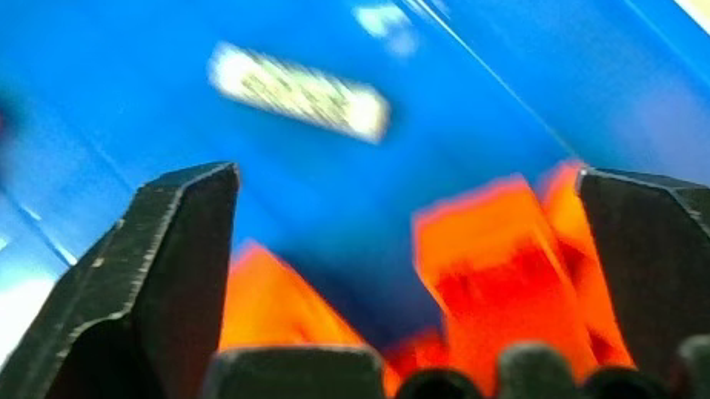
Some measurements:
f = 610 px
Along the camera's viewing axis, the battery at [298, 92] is 0.17 m out.
